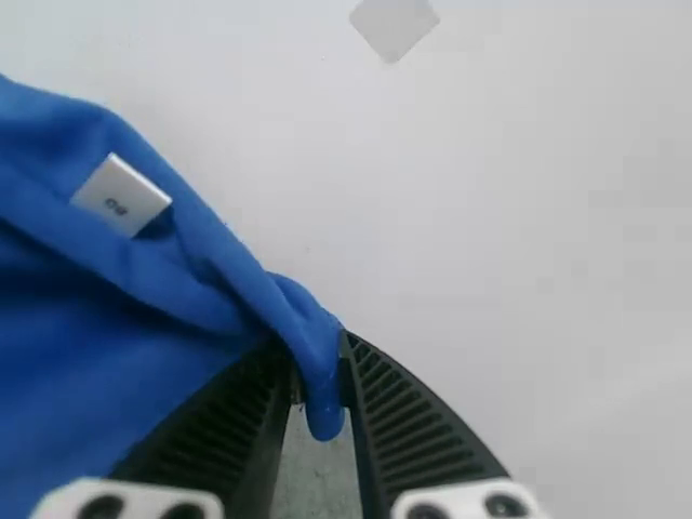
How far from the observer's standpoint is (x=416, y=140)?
0.477 m

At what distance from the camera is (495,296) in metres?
0.525

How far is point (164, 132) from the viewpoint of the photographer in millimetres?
495

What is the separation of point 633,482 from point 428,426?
25.54 inches

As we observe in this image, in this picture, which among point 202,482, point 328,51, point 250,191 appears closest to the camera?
point 202,482

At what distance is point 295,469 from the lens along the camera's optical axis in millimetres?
515

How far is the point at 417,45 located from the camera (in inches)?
17.29

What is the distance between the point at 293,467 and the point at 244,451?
0.466 metres

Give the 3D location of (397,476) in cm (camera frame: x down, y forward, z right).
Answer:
(3.7, 8.4, 0.7)

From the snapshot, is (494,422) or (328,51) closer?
(328,51)

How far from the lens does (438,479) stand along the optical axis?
0.083 m

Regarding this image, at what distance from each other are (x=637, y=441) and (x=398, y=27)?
1.763ft

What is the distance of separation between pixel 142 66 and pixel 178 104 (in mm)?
45

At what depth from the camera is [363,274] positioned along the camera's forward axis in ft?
1.772

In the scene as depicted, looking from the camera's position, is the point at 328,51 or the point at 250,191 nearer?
the point at 328,51

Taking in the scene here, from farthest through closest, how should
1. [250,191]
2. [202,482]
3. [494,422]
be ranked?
[494,422], [250,191], [202,482]

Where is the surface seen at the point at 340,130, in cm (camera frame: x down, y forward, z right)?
(-12.9, 48.2, -1.6)

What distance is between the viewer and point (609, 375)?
0.552 metres

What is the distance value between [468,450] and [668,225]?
1.579ft

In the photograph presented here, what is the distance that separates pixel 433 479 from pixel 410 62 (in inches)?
16.82

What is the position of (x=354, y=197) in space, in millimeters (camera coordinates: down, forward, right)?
(-66, 508, -2)

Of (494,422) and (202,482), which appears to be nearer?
(202,482)

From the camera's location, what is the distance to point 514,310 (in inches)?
20.85
